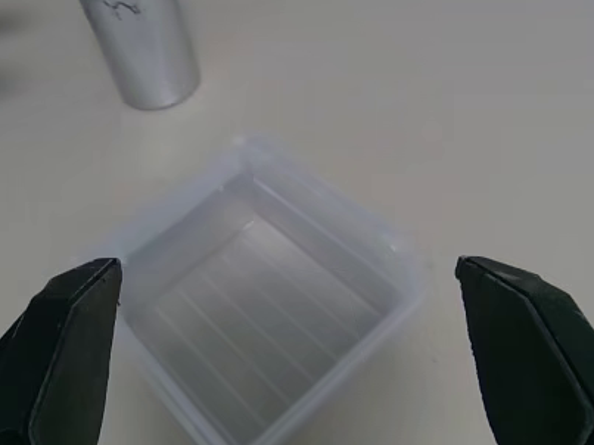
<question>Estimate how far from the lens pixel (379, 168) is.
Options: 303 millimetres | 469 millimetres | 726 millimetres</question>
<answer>303 millimetres</answer>
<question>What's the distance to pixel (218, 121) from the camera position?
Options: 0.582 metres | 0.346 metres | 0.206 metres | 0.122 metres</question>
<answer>0.346 metres</answer>
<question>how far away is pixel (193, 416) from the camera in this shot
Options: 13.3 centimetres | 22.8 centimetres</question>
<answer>22.8 centimetres</answer>
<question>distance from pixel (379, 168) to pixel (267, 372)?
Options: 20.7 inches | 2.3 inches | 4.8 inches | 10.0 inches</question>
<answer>4.8 inches</answer>
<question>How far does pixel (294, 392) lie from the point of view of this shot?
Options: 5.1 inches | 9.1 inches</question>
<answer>9.1 inches</answer>
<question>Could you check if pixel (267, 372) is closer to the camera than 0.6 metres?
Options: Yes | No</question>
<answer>Yes</answer>
